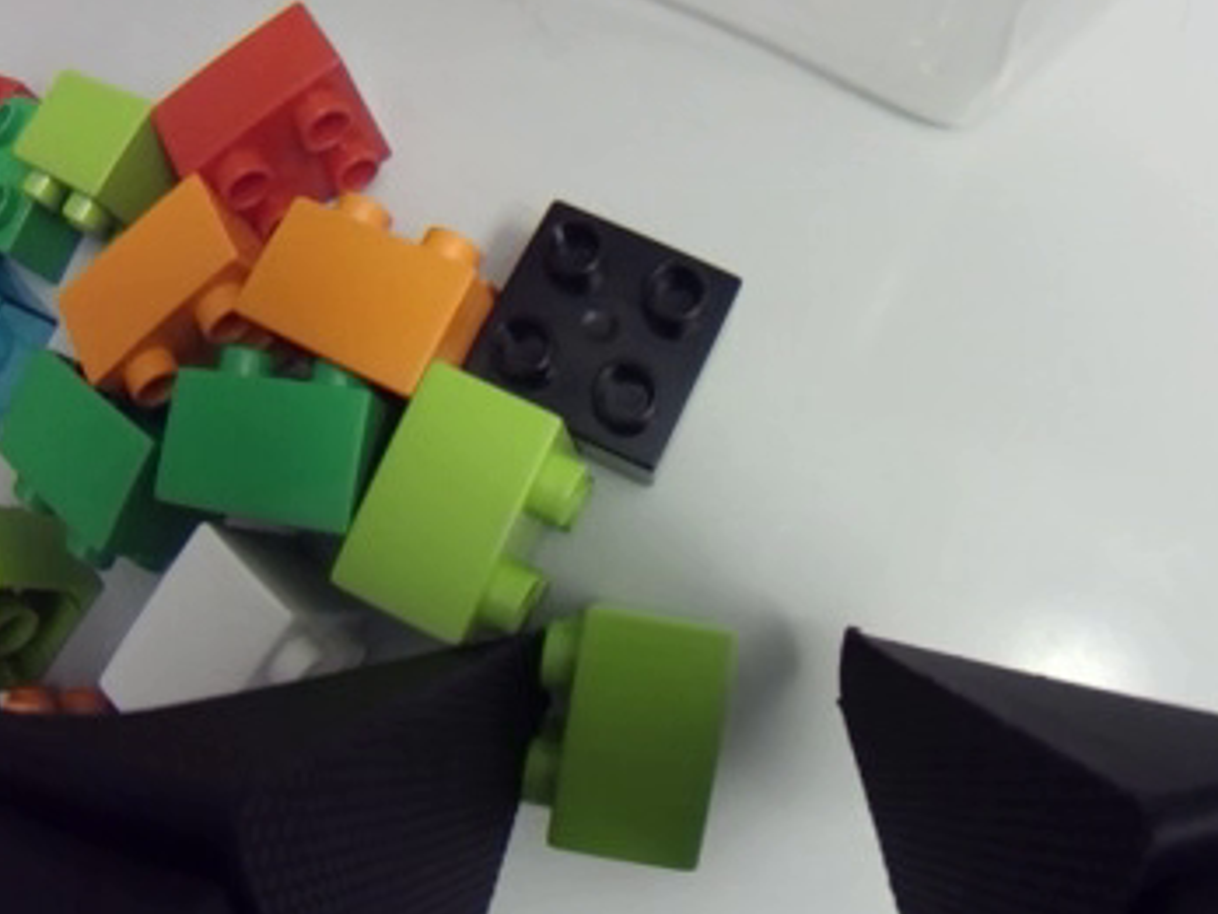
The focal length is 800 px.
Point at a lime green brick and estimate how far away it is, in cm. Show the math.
Pixel: (638, 737)
Endpoints: (557, 724), (719, 751)
Apparent span = sqrt((719 - 557)**2 + (751 - 724)**2) = 164 px
True span ~ 2.0 cm
Distance = focal length * true span / apparent span = 800 * 2.0 / 164 = 9.8 cm
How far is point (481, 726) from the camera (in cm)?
8.7
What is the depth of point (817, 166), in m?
0.139
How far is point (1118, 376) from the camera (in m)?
0.137
